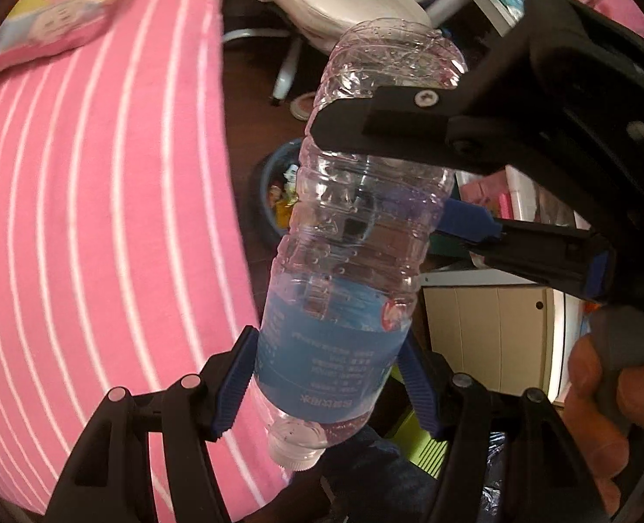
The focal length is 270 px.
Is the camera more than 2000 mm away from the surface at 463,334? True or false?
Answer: false
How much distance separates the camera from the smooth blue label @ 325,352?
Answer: 91 mm
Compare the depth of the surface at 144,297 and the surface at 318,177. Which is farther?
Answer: the surface at 144,297
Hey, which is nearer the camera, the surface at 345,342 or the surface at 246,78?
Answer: the surface at 345,342
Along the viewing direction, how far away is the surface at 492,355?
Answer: 700 mm
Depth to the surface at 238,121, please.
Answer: 746 mm
